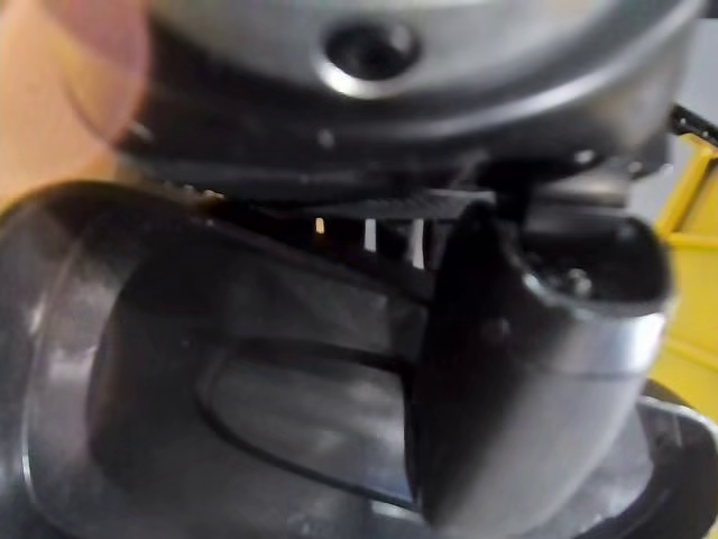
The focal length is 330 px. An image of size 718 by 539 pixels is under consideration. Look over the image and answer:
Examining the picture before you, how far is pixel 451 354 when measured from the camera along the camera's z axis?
0.202 feet

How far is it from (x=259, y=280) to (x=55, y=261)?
7.1 centimetres

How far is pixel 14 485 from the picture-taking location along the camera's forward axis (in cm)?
11.4

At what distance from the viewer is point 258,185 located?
59mm

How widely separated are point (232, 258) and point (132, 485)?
0.321ft

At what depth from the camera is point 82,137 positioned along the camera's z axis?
0.097 m

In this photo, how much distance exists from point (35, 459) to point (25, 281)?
67 mm

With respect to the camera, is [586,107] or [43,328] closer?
[586,107]

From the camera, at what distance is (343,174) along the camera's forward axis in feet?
0.174

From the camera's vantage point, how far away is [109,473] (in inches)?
4.91

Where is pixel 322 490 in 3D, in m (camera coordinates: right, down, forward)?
(-0.017, 0.067, 0.113)

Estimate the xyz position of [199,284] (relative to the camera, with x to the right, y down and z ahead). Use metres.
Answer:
(-0.053, -0.001, 0.102)

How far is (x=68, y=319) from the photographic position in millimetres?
116

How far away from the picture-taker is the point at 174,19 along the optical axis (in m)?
0.039

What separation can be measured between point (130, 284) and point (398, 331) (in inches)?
3.49

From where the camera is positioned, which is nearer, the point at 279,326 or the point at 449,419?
the point at 449,419

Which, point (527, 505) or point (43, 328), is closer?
point (527, 505)

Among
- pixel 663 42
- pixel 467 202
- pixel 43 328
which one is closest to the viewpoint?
pixel 663 42

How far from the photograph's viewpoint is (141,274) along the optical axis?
0.351 ft

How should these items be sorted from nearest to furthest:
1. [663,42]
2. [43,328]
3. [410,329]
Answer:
[663,42]
[410,329]
[43,328]

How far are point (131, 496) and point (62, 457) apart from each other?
3.0 cm

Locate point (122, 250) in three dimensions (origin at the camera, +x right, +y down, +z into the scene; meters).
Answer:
(-0.078, -0.012, 0.104)

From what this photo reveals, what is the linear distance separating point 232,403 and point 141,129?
8.3 centimetres
